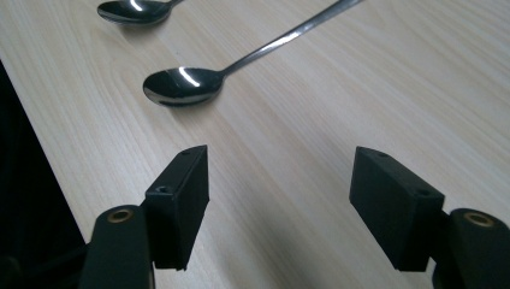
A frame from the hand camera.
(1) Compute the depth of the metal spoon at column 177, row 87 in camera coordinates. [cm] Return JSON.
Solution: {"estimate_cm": 16.1}
